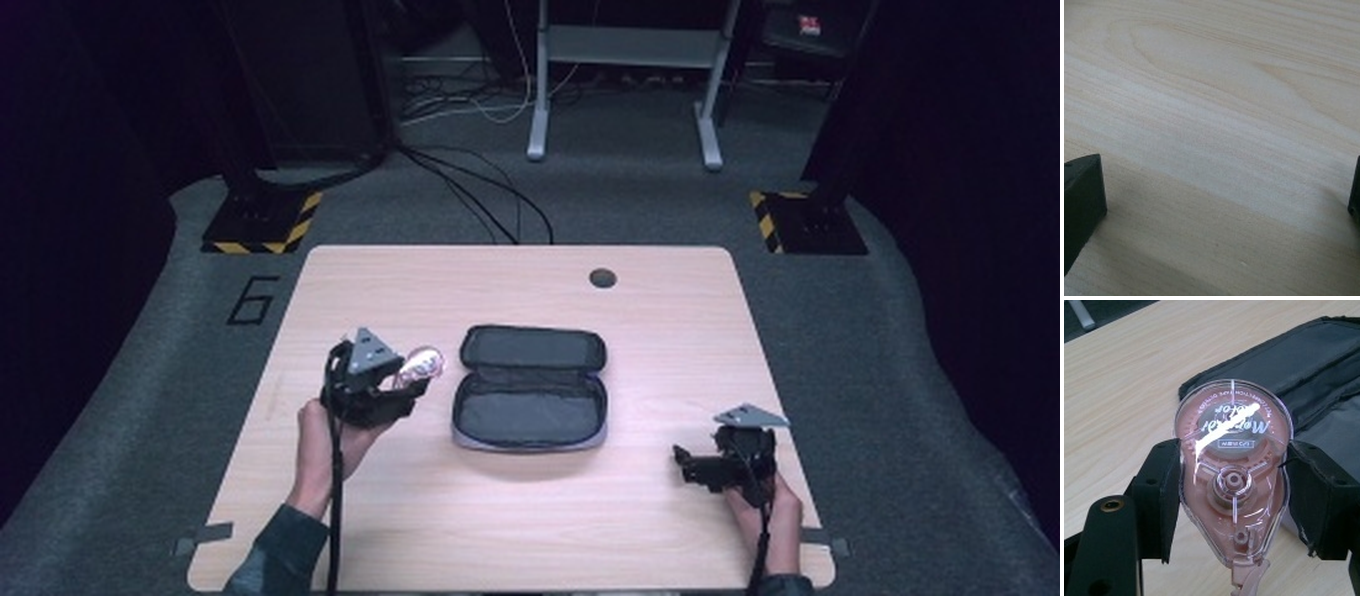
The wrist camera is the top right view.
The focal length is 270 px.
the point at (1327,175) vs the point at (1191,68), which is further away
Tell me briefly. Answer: I'd go with the point at (1191,68).
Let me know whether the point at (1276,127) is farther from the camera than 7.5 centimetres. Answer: Yes
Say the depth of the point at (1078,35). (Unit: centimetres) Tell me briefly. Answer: About 14.1 centimetres from the camera.
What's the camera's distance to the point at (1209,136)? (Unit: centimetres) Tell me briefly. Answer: 11.4 centimetres or so.
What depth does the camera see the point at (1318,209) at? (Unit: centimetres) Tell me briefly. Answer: Estimated at 10.1 centimetres.
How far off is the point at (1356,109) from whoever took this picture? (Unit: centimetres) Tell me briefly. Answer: It's about 12.3 centimetres away.
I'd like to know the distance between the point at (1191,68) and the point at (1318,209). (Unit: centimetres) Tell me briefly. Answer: roughly 8.5 centimetres
